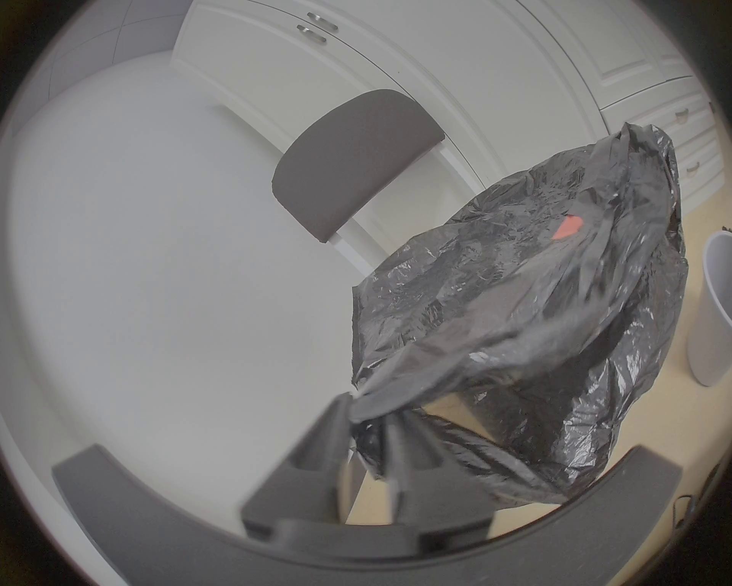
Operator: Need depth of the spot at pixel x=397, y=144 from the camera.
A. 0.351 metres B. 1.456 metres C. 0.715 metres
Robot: A
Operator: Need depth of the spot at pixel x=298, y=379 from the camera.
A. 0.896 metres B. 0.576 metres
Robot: B
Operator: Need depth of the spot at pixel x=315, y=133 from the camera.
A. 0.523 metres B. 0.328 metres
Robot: B
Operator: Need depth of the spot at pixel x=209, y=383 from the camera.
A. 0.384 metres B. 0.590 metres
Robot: A
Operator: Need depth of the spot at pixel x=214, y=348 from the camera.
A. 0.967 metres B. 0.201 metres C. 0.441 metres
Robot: C
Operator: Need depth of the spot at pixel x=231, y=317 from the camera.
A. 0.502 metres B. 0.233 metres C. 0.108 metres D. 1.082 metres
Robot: A
